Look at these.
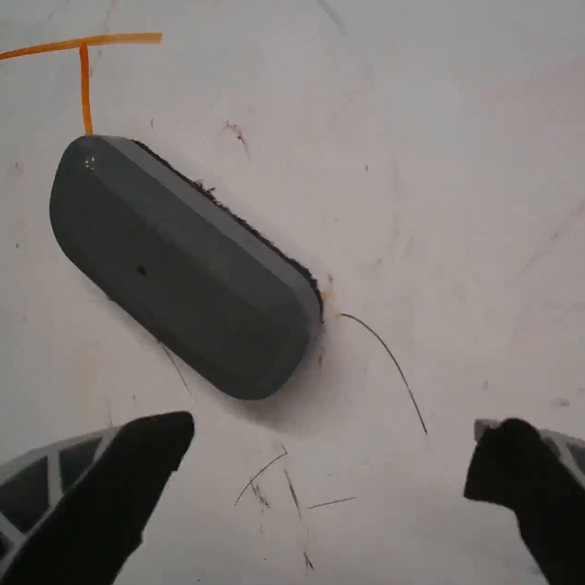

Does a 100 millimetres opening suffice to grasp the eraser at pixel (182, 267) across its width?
yes
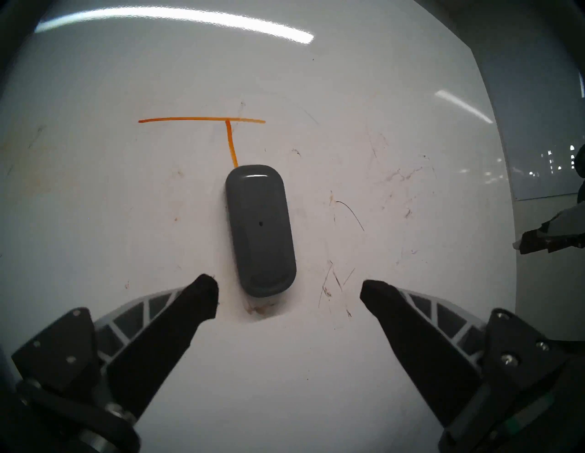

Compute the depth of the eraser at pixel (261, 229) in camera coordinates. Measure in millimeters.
204
